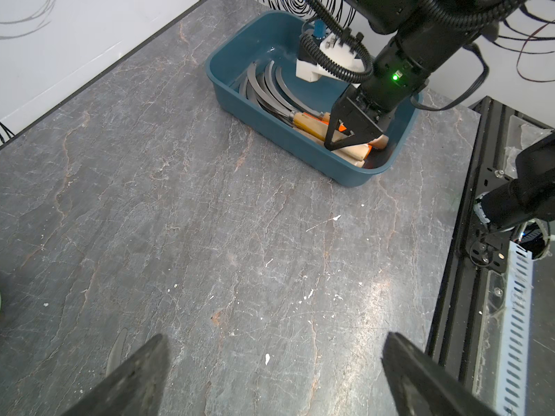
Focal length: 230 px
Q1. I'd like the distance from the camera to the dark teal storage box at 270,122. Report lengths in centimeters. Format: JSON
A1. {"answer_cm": 38}

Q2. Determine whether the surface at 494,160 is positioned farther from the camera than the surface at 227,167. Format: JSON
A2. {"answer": true}

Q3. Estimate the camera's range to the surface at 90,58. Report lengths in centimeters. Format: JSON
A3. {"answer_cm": 45}

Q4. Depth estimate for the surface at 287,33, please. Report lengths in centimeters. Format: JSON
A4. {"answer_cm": 50}

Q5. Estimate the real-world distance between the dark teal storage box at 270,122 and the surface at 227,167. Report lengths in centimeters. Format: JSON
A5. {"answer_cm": 10}

